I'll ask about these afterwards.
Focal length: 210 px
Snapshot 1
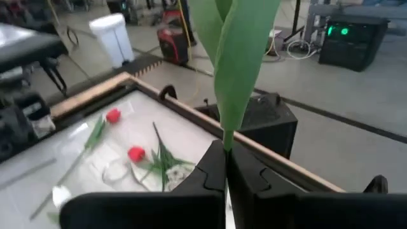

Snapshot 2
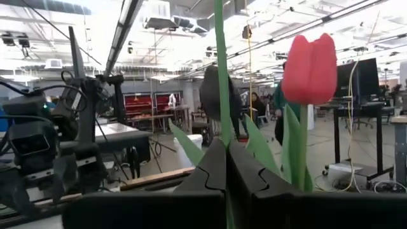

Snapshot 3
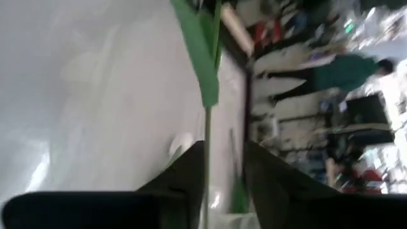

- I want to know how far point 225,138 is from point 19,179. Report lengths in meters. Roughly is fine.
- 0.4m
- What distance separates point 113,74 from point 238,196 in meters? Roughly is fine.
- 0.4m
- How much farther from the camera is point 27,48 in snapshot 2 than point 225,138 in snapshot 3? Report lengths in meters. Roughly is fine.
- 4.0m
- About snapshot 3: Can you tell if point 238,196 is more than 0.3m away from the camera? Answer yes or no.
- yes
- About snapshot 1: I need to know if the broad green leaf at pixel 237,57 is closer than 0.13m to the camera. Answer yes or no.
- yes
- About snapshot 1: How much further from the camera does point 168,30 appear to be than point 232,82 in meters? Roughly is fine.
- 2.7m
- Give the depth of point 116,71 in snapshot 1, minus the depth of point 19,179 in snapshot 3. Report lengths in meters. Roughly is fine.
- 2.8m
